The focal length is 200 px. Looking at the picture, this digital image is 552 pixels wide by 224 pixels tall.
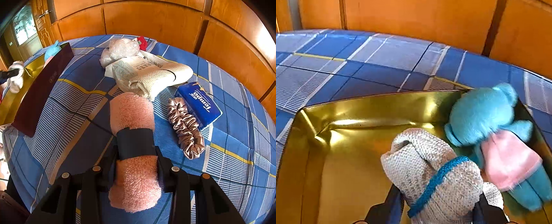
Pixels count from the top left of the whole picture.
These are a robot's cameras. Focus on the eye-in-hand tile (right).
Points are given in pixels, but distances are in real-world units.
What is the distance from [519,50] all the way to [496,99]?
27.0cm

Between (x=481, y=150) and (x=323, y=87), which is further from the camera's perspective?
(x=323, y=87)

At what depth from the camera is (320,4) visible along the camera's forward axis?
1.602ft

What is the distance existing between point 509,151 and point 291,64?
438 millimetres

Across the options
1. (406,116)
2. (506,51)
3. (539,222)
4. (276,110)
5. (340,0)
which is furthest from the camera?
(340,0)

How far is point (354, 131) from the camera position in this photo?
0.244 meters

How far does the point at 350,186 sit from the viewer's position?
0.196 m

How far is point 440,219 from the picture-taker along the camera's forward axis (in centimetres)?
9.2

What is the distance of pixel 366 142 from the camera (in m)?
0.234

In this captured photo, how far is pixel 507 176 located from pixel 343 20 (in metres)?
0.543

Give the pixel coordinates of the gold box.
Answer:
(347, 137)

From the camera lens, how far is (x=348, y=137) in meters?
0.238

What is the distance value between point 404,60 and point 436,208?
0.312 meters

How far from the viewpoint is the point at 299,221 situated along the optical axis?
0.159 metres

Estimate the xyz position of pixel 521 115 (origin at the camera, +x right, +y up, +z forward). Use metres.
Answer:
(0.128, -0.001, 0.213)

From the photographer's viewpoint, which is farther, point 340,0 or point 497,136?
point 340,0

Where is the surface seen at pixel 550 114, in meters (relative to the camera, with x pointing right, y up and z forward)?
(0.237, 0.002, 0.288)

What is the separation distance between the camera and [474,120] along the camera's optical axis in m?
0.199
